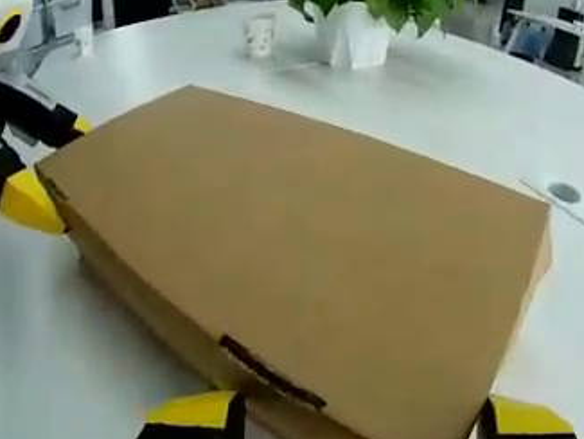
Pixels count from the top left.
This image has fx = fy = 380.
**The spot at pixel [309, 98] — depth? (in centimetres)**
52.6cm

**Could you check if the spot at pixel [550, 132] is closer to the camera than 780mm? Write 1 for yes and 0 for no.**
1

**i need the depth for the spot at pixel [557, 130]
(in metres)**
0.463m

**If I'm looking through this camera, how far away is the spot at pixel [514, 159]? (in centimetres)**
38.9cm

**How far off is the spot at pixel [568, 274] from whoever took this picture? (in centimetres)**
24.5cm

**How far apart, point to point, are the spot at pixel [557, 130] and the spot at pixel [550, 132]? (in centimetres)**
2.0cm

